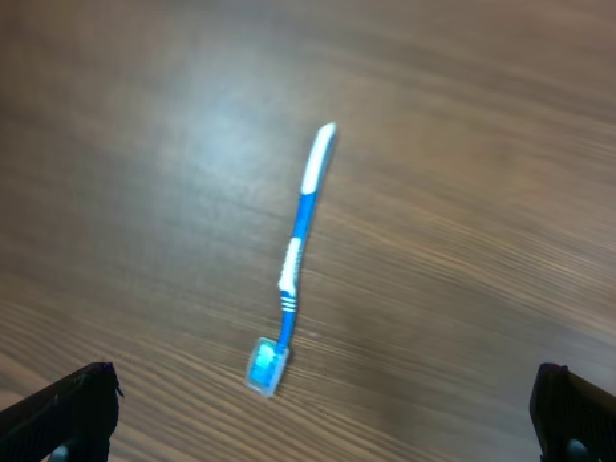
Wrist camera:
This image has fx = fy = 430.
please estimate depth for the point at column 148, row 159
About 30.5 cm.

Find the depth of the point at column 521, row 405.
About 29.4 cm.

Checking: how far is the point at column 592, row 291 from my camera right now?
About 28.6 cm.

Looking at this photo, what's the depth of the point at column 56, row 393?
About 7.8 cm.

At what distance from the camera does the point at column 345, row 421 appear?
About 30.4 cm.

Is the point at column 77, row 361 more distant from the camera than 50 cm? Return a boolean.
False

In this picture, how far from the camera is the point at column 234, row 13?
About 29.7 cm.

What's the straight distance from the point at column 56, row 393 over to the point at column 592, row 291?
About 31.8 cm.

